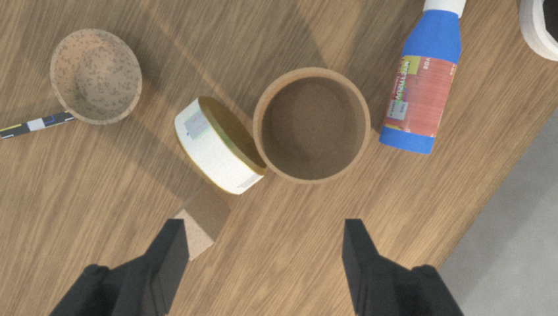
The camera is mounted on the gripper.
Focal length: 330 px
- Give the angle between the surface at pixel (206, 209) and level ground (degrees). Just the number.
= 90
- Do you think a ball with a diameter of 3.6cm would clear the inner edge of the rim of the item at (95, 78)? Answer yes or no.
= Yes.
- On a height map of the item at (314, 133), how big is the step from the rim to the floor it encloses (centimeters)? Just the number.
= 5.6
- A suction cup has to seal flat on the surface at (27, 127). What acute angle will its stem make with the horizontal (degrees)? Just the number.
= 89
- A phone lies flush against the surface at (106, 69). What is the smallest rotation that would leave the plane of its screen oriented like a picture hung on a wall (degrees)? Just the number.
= 90
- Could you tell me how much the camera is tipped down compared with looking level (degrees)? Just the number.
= 78
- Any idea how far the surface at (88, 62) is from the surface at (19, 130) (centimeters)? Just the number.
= 9.7
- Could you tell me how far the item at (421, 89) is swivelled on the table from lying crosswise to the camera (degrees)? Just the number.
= 79
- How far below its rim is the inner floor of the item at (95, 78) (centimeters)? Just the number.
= 1.7
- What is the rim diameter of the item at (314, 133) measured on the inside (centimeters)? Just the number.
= 8.4
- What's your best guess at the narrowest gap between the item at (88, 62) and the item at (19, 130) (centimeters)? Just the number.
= 1.0
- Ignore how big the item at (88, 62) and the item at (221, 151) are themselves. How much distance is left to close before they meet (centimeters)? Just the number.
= 4.5
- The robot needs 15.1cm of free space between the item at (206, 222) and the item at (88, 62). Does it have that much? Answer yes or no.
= No.
